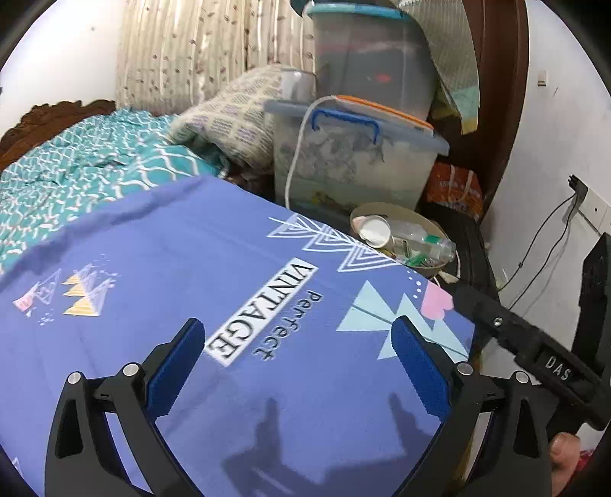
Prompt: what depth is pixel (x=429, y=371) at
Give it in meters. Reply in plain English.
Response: Pixel (x=429, y=371) is at a depth of 0.071 m.

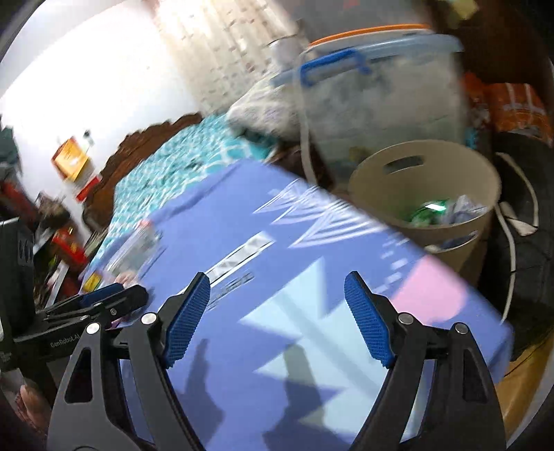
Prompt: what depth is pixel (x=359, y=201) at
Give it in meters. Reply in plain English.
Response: Pixel (x=359, y=201) is at a depth of 0.271 m.

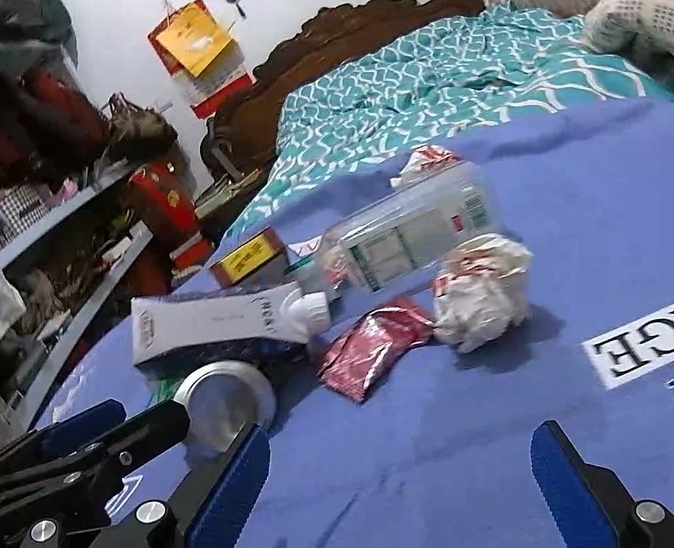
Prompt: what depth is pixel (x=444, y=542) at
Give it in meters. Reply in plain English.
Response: Pixel (x=444, y=542) is at a depth of 0.128 m.

